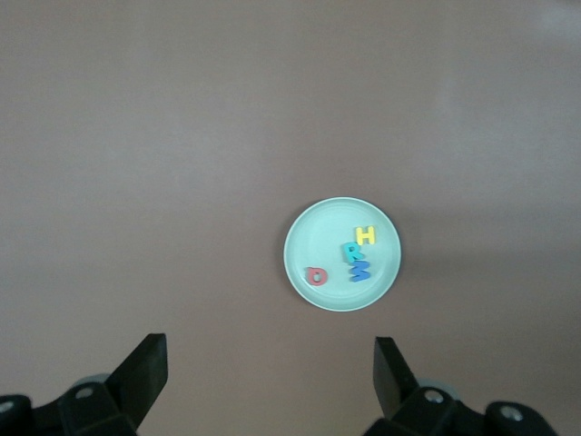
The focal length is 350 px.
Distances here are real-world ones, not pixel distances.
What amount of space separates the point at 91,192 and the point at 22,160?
0.435 feet

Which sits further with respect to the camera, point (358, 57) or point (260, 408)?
point (260, 408)

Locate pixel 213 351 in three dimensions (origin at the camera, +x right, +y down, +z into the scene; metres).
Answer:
(-0.148, 0.240, 0.652)

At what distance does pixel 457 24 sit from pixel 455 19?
10 millimetres

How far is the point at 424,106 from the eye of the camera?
599 millimetres

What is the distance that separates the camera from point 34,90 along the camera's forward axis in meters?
0.604

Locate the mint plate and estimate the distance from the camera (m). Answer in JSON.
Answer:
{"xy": [313, 239], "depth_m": 0.622}

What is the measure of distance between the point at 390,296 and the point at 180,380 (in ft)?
1.388

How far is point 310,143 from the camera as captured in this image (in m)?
0.608

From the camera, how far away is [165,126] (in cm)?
60.9

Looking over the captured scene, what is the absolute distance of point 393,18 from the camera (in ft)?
1.917

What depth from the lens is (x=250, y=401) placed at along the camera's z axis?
66.2 centimetres

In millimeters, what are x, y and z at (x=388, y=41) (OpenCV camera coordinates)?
(159, -304, 588)

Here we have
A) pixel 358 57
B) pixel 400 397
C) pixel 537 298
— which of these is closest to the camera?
pixel 400 397

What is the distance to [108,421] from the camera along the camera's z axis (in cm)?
8.6

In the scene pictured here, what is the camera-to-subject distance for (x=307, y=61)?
594 mm

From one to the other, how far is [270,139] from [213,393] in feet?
1.586

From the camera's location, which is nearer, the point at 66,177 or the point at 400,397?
the point at 400,397
